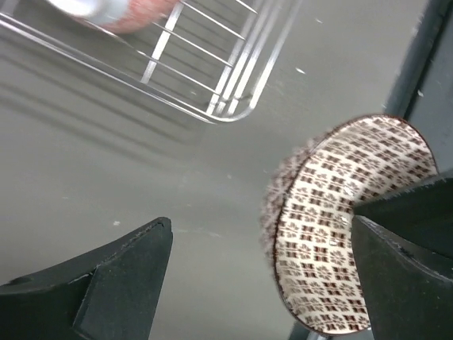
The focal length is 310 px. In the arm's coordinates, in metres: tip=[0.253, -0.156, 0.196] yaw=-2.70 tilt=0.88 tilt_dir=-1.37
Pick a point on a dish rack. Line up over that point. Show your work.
Dish rack: at (203, 60)
Spot straight below the gripper: (214, 199)
Gap right in the image ≈ -0.012 m
Gap up in the image ≈ 0.139 m
Image right, in the arm's axes = (cos(yaw), sin(yaw)) = (cos(-2.70), sin(-2.70)) = (-0.904, -0.427)
Image up, in the arm's axes = (-sin(yaw), cos(yaw)) = (0.427, -0.904)
Move = gap right * image right + gap up * image up = -0.012 * (-0.904, -0.427) + 0.139 * (0.427, -0.904) = (0.070, -0.121) m
New position = tip + move = (0.253, -0.156) + (0.070, -0.121) = (0.323, -0.277) m
Distance to move = sqrt(0.070^2 + (-0.121)^2) = 0.140 m
Lined up before the move (within 0.02 m)? 0.140 >= 0.02, so no
